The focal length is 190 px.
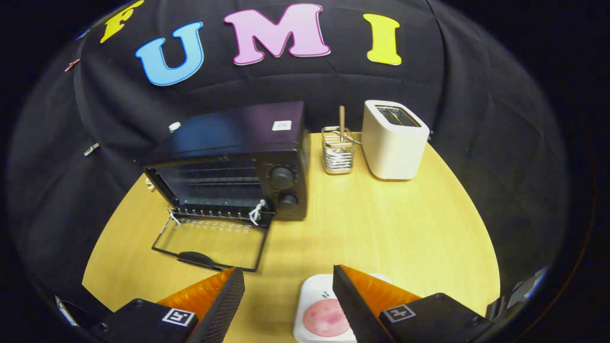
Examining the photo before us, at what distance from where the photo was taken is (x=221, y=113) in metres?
0.438

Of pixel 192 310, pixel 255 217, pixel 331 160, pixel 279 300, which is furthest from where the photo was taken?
pixel 331 160

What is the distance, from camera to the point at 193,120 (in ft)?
1.428

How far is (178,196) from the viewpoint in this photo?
0.398 meters

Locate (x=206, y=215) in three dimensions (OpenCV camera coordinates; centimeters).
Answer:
(-21.1, 10.4, 36.6)

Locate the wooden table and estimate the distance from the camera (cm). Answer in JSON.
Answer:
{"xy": [378, 231], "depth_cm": 34.1}

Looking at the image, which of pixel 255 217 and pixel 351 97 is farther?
pixel 351 97

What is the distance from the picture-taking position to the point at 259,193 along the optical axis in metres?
0.387

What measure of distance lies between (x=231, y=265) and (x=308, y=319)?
185mm

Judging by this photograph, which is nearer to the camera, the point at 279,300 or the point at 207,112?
the point at 279,300

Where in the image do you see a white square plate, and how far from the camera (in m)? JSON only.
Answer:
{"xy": [308, 293], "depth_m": 0.244}

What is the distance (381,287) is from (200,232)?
0.404 m

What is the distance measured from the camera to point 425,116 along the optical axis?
2.612 feet

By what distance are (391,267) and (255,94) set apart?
30.86 inches

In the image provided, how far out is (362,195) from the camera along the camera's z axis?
423 millimetres

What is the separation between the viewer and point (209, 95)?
690 millimetres

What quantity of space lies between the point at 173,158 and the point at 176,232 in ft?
0.739

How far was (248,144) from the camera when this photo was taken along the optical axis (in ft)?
0.961

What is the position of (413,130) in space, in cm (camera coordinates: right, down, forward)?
(23.4, -10.8, 36.4)
